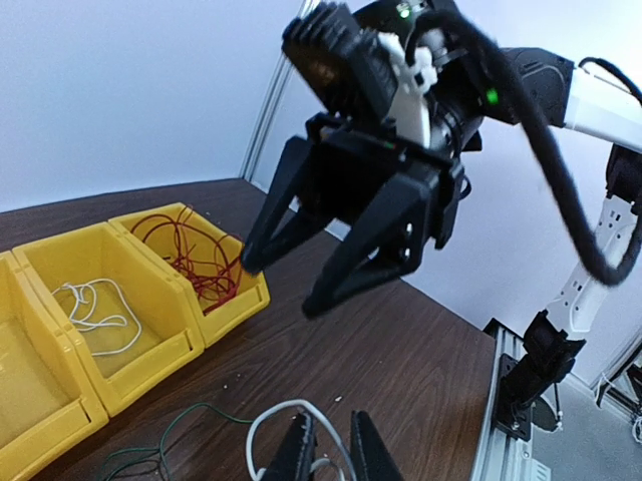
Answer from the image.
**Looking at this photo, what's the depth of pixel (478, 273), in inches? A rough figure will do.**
About 26 in

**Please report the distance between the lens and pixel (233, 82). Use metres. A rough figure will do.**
About 0.67 m

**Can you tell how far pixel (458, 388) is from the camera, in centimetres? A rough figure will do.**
About 44 cm

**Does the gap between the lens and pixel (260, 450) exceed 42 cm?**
No

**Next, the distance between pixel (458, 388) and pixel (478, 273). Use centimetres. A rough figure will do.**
About 30 cm

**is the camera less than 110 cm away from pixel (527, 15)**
Yes

